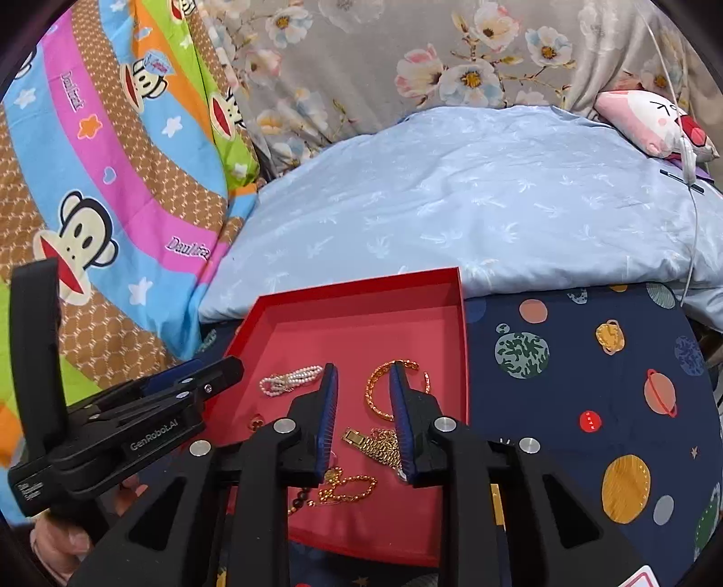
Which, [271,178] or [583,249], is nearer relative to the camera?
[583,249]

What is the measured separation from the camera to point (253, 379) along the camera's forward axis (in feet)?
0.985

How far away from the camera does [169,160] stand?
20.31 inches

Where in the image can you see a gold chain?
(348,488)

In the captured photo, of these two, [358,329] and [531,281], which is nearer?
[531,281]

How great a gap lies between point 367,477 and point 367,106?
1032 millimetres

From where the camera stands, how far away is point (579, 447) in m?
0.139

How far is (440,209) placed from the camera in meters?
0.376

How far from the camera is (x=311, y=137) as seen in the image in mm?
930

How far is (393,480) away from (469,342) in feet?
0.456

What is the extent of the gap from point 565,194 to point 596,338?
0.251 metres

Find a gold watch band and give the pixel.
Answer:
(373,444)

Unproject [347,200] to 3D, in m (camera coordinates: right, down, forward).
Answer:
(-0.030, -0.193, 0.499)

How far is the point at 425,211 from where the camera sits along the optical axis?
38.3 cm

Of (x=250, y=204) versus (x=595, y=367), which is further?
(x=250, y=204)

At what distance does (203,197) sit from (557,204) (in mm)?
713

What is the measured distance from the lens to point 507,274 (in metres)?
0.251

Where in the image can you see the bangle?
(383, 393)

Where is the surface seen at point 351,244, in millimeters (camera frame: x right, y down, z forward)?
(-16, -82, 381)

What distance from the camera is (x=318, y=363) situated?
289 millimetres
